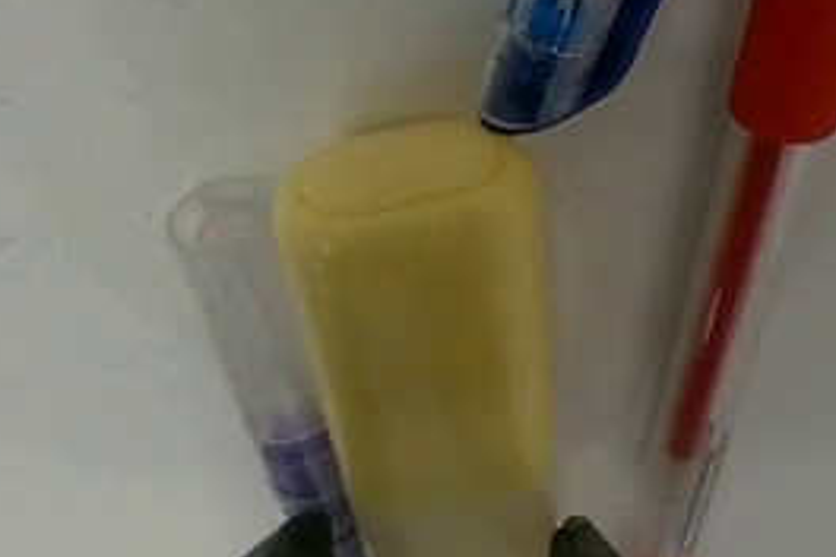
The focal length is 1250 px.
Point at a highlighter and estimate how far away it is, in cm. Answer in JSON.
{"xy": [410, 229], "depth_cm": 11.1}
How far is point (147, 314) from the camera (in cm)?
13.2
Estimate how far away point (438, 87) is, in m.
0.114
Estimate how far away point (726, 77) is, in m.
0.114
